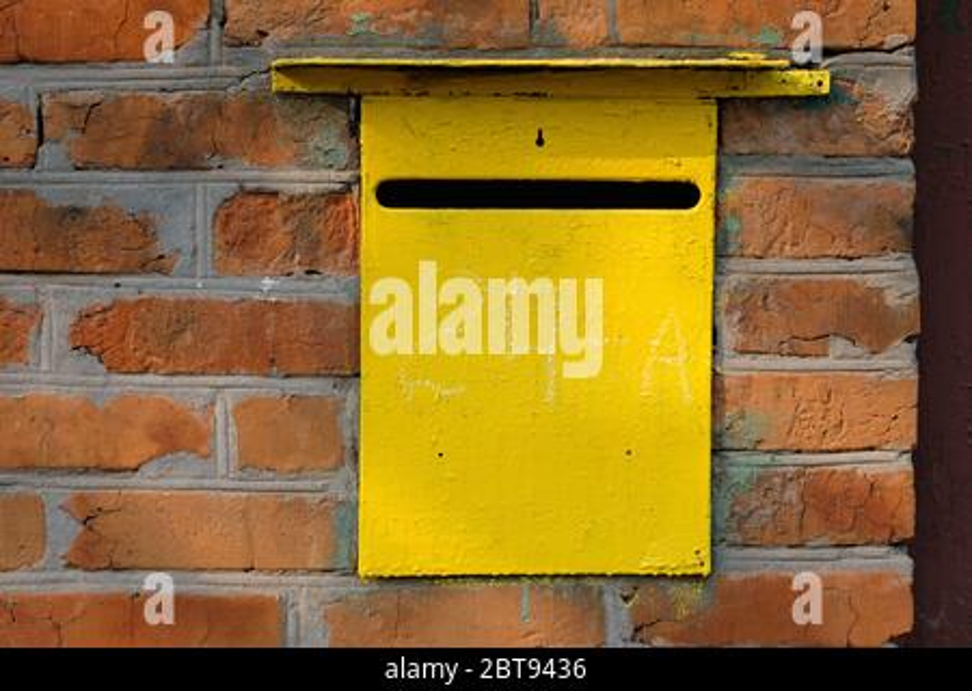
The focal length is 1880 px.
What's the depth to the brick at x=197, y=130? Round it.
I'd say 1.49 m.

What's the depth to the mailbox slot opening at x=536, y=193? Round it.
I'd say 1.50 m.

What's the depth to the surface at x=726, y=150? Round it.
I'd say 1.49 m.

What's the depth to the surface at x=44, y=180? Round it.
I'd say 1.49 m.

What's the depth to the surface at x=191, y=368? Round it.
I'd say 1.50 m.

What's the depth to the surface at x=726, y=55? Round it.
I'd say 1.48 m.

